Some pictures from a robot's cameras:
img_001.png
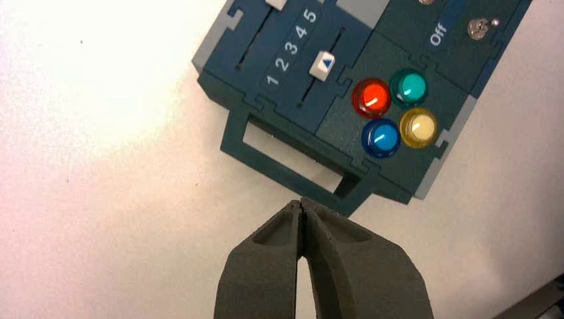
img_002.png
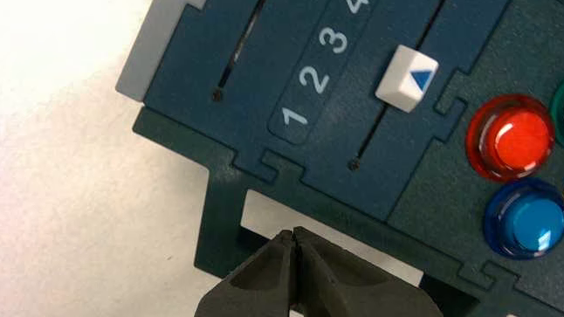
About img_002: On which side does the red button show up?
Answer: right
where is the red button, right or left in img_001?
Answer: right
